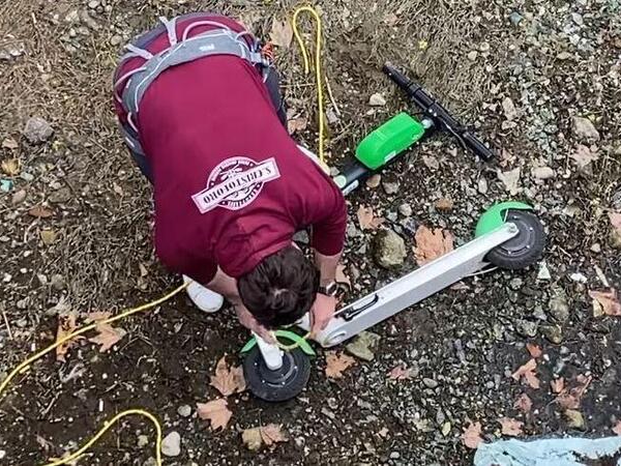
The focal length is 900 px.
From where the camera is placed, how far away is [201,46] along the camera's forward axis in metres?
2.71

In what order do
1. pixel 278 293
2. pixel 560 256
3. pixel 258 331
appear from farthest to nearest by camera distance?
1. pixel 560 256
2. pixel 258 331
3. pixel 278 293

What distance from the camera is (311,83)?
404 cm

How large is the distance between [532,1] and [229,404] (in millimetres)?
2381

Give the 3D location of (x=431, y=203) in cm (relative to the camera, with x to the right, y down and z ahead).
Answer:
(51, -12, 384)

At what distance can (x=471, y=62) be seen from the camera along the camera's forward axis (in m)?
4.14

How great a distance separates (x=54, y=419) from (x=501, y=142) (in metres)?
2.20

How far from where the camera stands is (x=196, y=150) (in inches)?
99.1

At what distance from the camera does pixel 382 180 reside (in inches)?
152

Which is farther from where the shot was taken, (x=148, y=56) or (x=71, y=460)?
(x=71, y=460)

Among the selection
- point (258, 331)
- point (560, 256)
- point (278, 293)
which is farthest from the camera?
point (560, 256)

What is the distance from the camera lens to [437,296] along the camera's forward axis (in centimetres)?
364

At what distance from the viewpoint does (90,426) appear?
334 centimetres

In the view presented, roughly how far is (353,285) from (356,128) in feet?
2.40

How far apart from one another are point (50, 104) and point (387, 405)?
1.94m

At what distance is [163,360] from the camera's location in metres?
3.47

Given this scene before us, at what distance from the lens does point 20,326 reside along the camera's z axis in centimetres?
349

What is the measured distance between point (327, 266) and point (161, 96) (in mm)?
907

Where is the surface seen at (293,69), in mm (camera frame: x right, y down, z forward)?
(-77, -734, 4062)

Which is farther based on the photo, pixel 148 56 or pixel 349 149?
pixel 349 149

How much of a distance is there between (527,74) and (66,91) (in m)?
2.07

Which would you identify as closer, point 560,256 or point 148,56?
point 148,56

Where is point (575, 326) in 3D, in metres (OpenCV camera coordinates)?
(1.05, 0.37, 3.63)
